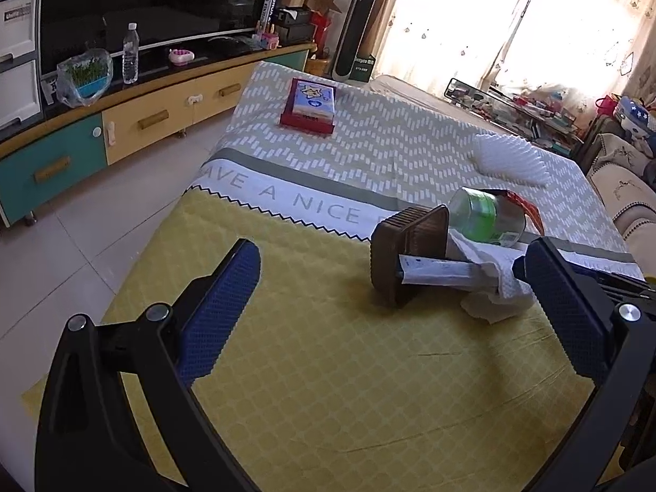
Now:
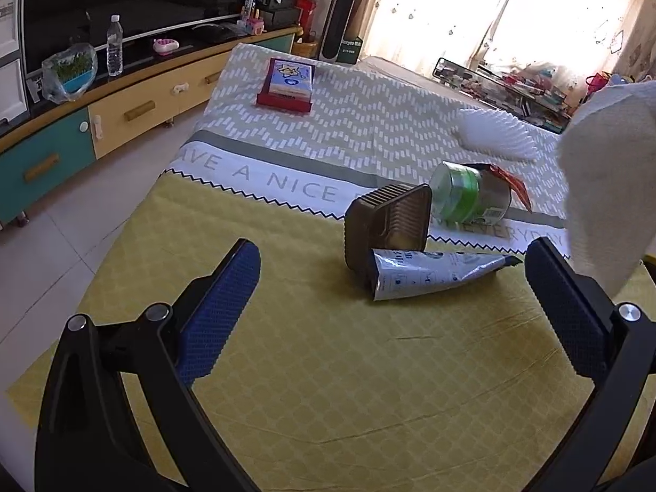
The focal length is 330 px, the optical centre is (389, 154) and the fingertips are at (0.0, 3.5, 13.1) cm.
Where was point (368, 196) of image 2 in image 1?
[392, 219]
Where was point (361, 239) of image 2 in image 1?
[387, 261]
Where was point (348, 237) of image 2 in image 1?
[373, 259]
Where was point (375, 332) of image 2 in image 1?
[398, 349]
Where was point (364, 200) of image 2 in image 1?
[388, 222]
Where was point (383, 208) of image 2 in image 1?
[405, 230]
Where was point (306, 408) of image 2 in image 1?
[333, 420]
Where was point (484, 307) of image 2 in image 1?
[499, 326]
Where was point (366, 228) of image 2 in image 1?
[391, 251]
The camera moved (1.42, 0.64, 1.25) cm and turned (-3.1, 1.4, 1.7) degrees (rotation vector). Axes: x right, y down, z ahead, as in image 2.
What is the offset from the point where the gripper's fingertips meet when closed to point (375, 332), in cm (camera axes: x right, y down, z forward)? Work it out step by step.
Match in image 1: (398, 349)
Lens distortion: too large to triangulate
Estimated depth ≈ 19.5 cm
Right of the camera ≈ -0.9 cm
Down from the camera ≈ 11.8 cm
From the fingertips = (right, down, depth) − fingertips = (-0.9, 11.8, 19.5) − (0.0, 3.5, 13.1) = (-0.9, 8.3, 6.4) cm
If I closed now, would that point be between the fingertips? no
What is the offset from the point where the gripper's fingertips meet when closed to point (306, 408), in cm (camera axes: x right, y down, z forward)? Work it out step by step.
Match in image 1: (333, 420)
Lens distortion: too large to triangulate
Estimated depth ≈ 13.8 cm
Right of the camera ≈ -4.6 cm
Down from the camera ≈ 14.1 cm
From the fingertips = (right, down, depth) − fingertips = (-4.6, 14.1, 13.8) − (0.0, 3.5, 13.1) = (-4.6, 10.6, 0.7) cm
If I closed now, would that point be between the fingertips? no
